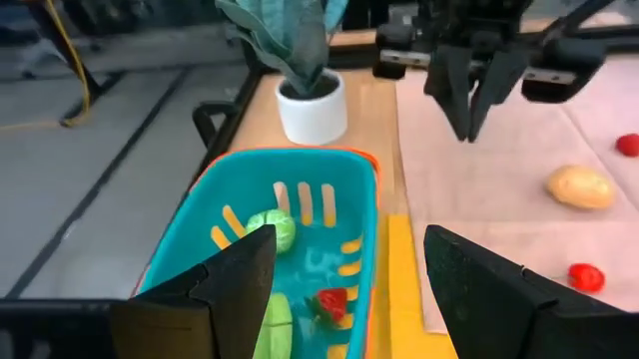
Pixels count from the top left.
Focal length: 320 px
Relative to the green lettuce @ (x=284, y=228), is a rightward gripper move in the camera view a move toward or away from it?
away from

If paint floods the photo upward from the bottom, does the green lettuce @ (x=284, y=228) stay clear of it longer than the strawberry @ (x=329, y=301)?
yes

